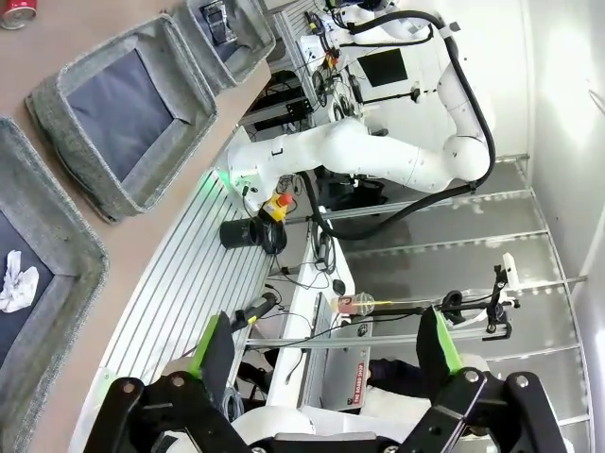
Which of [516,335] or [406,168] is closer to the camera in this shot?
[406,168]

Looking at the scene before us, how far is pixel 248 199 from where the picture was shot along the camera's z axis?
103.4 centimetres

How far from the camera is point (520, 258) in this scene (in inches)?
105.96

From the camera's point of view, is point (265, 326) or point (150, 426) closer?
point (150, 426)

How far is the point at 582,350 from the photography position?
1962 mm

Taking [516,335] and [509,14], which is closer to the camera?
[516,335]

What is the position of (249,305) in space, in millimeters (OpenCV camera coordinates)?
(-171, 224, 1014)

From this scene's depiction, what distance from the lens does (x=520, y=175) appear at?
3.332 meters

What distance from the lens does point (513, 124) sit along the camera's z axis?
336.0 centimetres

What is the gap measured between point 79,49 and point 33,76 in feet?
0.317

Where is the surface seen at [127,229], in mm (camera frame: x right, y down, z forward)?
(-265, -2, 463)

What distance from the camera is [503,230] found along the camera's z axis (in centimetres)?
295.0

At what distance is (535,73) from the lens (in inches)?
107.79

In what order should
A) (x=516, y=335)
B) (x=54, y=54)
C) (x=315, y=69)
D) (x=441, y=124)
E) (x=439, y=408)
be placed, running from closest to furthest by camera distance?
(x=439, y=408)
(x=54, y=54)
(x=315, y=69)
(x=516, y=335)
(x=441, y=124)

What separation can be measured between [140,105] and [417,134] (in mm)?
3716

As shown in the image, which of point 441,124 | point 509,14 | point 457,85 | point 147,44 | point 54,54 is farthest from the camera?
point 441,124

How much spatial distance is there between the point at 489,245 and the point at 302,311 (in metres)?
2.508

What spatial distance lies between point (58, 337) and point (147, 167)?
30.7 cm

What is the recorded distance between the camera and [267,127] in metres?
2.762

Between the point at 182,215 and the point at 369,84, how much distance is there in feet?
9.254

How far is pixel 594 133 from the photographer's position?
1896mm

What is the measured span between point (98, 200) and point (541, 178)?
12.601ft

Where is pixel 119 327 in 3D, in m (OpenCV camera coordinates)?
(-0.355, 0.184, 0.571)
